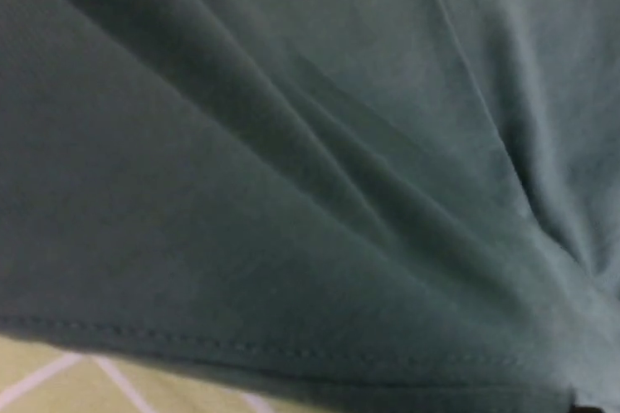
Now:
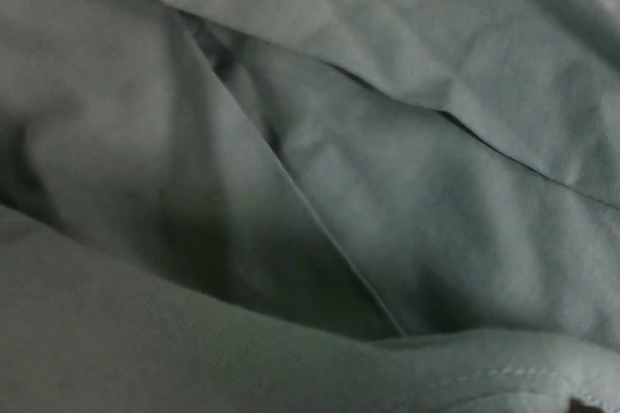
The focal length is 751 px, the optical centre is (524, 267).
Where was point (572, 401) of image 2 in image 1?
on the gripper
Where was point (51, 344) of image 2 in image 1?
out of view
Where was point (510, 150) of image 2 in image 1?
out of view
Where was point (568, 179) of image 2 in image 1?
out of view
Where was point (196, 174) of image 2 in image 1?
out of view
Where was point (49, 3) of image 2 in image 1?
out of view
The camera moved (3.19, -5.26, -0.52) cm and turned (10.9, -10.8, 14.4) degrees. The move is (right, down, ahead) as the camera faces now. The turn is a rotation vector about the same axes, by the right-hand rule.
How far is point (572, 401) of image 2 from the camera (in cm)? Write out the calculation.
Match in image 1: it moves with the camera, so can't triangulate
Depth ≈ 11.4 cm
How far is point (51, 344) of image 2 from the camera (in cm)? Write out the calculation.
Match in image 1: out of view, so can't triangulate
Depth ≈ 15.6 cm
